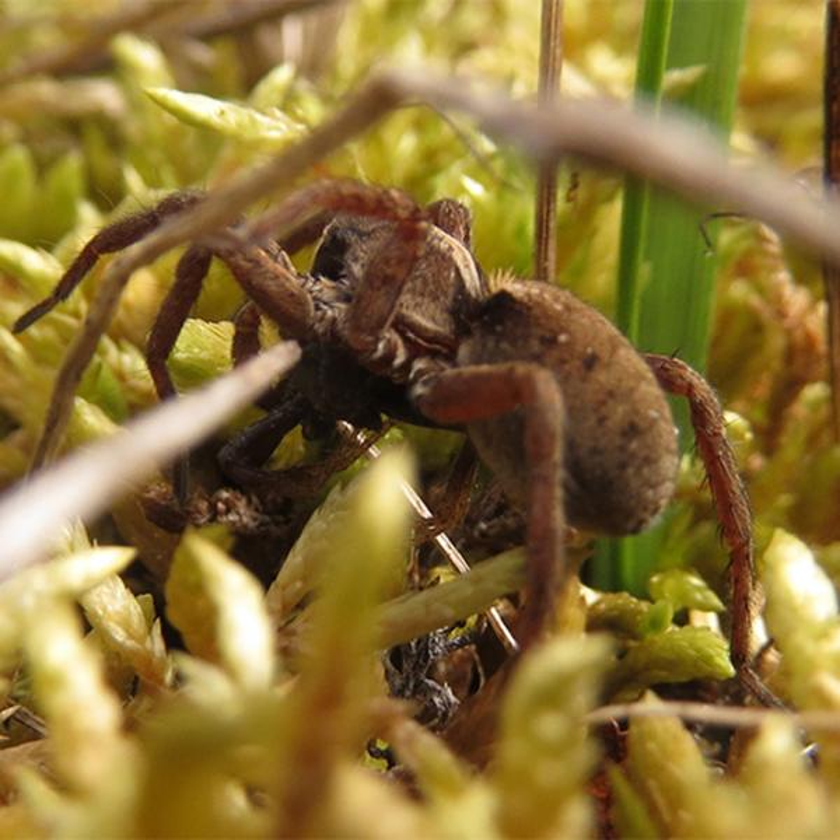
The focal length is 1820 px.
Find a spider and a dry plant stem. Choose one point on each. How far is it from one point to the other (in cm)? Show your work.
Spider: at (451, 371), depth ≈ 4.8 cm
Dry plant stem: at (440, 541), depth ≈ 4.9 cm
Gap across the image ≈ 0.4 cm
Depth gap = 4.9 − 4.8 = 0.1 cm
Total distance = √(gap across the image² + depth gap²) = √(0.4² + 0.1²) = 0.4 cm
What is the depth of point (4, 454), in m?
0.06
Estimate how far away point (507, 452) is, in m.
0.05
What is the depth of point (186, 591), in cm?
4.4
